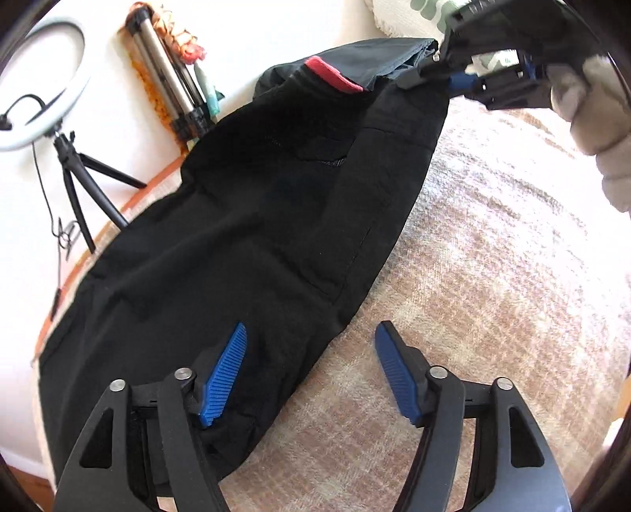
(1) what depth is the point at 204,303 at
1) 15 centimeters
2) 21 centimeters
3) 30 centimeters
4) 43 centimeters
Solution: 1)
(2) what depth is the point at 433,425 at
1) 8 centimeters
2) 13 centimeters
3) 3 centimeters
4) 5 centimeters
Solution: 4)
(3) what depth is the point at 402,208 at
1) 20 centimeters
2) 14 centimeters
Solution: 2)
